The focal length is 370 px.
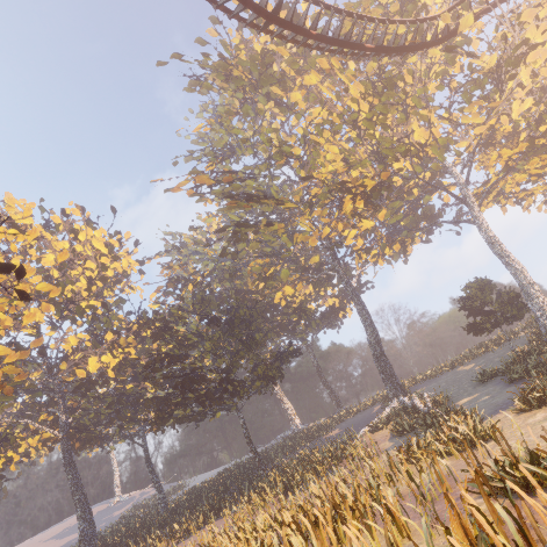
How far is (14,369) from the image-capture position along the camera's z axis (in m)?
23.6

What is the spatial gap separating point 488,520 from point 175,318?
3354 centimetres

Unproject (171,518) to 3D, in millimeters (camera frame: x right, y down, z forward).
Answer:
(-9348, 22648, 32999)

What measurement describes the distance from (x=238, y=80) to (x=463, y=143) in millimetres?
21751

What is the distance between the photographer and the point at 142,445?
135 feet

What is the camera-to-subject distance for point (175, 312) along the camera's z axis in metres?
35.5

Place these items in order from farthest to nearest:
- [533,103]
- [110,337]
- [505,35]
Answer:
1. [110,337]
2. [533,103]
3. [505,35]

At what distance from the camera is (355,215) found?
30966 mm

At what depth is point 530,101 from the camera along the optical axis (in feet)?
85.7

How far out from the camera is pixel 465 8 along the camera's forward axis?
28247 mm

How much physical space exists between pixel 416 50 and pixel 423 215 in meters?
17.9

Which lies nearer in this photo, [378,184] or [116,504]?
[378,184]

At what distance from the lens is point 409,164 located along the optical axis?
101 feet

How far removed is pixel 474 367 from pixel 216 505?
24.8 meters

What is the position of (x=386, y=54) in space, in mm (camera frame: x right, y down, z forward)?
(7083, -13503, 23940)

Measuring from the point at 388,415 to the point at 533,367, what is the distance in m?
12.1

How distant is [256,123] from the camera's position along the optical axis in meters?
39.1

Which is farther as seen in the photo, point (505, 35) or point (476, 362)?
point (476, 362)

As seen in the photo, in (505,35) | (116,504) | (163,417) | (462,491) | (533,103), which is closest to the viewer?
(462,491)

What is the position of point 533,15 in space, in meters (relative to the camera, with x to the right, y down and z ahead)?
(15.53, -15.21, 22.62)

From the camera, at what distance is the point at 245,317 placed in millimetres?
36637

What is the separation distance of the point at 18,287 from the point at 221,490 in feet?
85.6

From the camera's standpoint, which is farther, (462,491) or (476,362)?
(476,362)
